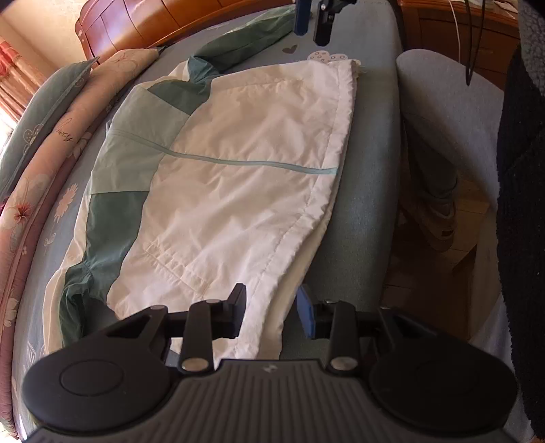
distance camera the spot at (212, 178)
32.9 cm from the camera.
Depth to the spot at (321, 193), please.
25.7 cm.
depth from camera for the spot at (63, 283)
The spot at (63, 283) sits about 30.0 cm away.
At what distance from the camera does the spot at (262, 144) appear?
I'd estimate 32.3 cm.
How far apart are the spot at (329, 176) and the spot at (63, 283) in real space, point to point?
Just about 41.9 cm.
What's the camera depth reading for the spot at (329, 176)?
Approximately 26.4 cm.
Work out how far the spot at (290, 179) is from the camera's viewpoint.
About 28.4 cm.
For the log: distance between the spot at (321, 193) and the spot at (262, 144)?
Just about 11.8 cm.
